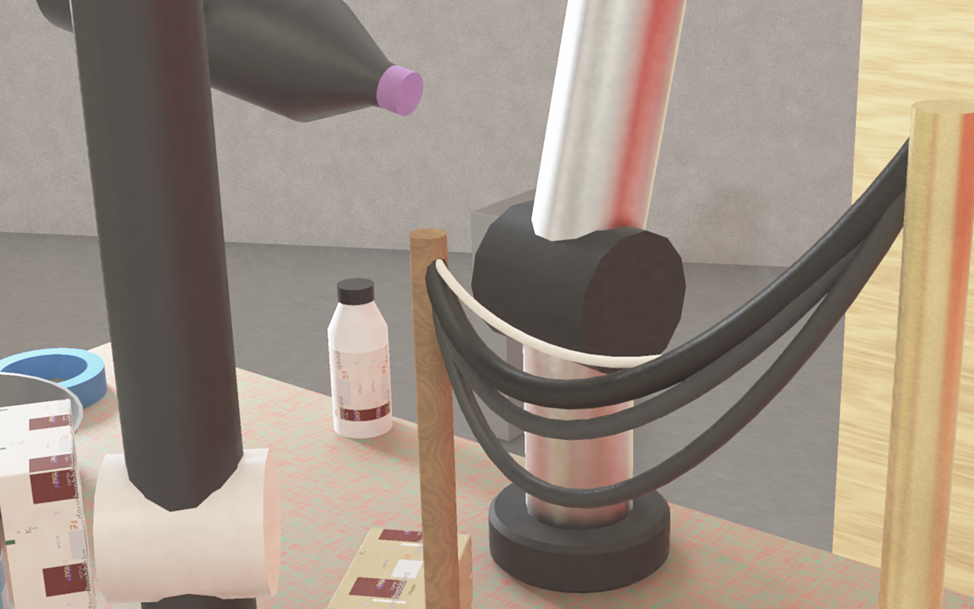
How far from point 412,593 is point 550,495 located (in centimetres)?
25.2

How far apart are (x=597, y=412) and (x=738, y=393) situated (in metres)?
2.697

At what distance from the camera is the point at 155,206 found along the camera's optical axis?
74.0 centimetres

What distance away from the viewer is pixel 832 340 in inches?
155.73

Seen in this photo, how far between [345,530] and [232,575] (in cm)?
31.4

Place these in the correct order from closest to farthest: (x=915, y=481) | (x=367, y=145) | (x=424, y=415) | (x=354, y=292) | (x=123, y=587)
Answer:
(x=915, y=481) < (x=424, y=415) < (x=123, y=587) < (x=354, y=292) < (x=367, y=145)

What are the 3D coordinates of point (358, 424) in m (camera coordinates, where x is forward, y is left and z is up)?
(1.261, 0.105, -0.097)

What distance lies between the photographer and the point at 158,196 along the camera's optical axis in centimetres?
73.8

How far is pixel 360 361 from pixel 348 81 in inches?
11.56

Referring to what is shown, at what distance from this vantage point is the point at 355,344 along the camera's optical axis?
1238mm

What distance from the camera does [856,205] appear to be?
480 millimetres

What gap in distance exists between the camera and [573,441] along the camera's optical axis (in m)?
1.012

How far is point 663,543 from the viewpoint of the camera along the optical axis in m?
1.045

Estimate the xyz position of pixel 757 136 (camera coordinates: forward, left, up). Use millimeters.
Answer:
(4416, -770, 477)

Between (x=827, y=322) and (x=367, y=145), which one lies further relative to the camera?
(x=367, y=145)

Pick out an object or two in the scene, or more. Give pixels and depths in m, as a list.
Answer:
- bottle (293, 58): 1.020 m

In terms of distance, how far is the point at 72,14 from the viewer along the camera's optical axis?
724 mm
